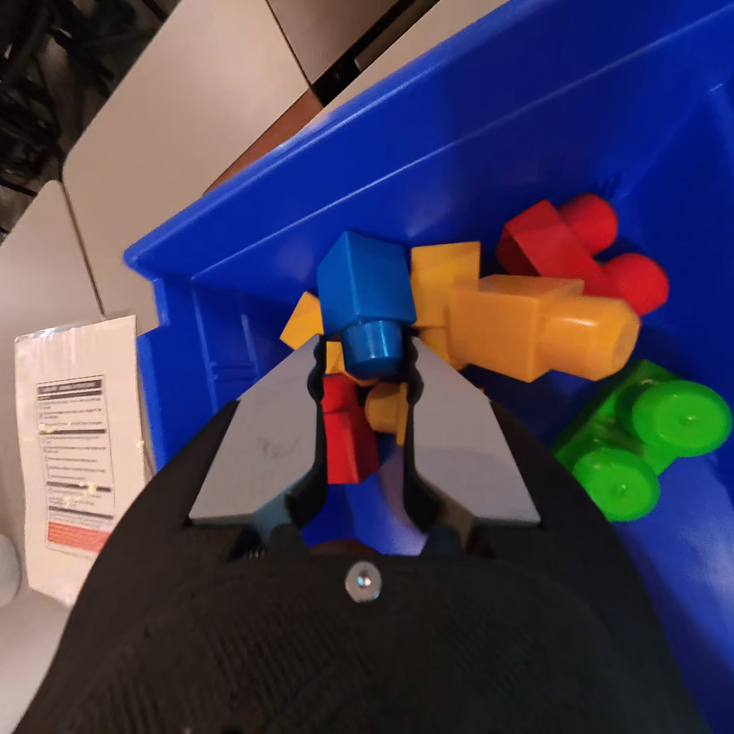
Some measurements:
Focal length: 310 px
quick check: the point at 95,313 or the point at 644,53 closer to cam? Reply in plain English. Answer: The point at 644,53 is closest.
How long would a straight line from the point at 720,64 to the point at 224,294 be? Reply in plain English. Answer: roughly 191 mm
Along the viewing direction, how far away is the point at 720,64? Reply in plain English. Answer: About 86 mm from the camera.
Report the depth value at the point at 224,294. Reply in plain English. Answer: I'd estimate 156 mm.
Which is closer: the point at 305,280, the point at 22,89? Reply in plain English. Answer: I'd say the point at 305,280.
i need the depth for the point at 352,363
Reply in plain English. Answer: 125 mm.
